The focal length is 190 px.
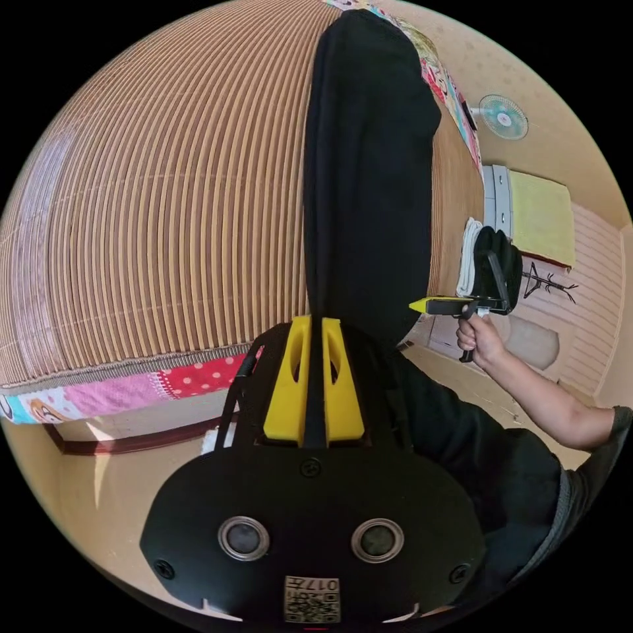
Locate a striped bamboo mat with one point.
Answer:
(164, 217)

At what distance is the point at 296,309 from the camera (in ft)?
0.874

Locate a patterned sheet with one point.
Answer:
[198,380]

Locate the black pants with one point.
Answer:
(369, 164)
